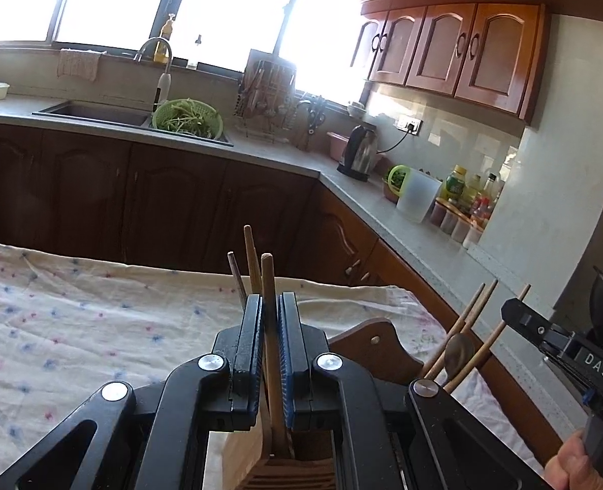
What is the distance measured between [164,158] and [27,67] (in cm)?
106.4

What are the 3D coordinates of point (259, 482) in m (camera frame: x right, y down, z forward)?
(-0.023, 0.162, 0.167)

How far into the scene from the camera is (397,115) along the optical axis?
1.63 metres

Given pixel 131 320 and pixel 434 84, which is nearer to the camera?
pixel 131 320

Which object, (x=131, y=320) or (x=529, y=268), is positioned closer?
(x=131, y=320)

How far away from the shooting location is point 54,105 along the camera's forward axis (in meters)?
0.92

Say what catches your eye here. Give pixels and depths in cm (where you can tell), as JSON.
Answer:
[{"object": "green colander", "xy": [188, 118], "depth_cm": 116.5}, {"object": "slotted wooden holder", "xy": [277, 464], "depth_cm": 15.2}, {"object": "cloth-covered table", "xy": [54, 327], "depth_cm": 26.7}, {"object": "white jug", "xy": [418, 197], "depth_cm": 99.9}, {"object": "kitchen counter", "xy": [389, 205]}, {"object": "sink", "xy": [99, 111], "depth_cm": 111.1}]

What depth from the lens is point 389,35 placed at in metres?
1.25

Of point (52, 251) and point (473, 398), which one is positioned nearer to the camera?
point (473, 398)

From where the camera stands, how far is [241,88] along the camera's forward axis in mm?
1302

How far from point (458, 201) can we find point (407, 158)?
46.2cm

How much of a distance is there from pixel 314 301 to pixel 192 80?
1.33m

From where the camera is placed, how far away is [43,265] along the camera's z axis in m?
0.32

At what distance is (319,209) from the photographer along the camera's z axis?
3.846 feet

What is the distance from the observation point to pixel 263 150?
1.22 metres

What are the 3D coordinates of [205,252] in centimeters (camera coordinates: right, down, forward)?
(-38.2, 3.2, 122.1)

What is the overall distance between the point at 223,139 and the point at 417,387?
1243 millimetres

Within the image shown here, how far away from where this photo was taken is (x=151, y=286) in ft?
1.27
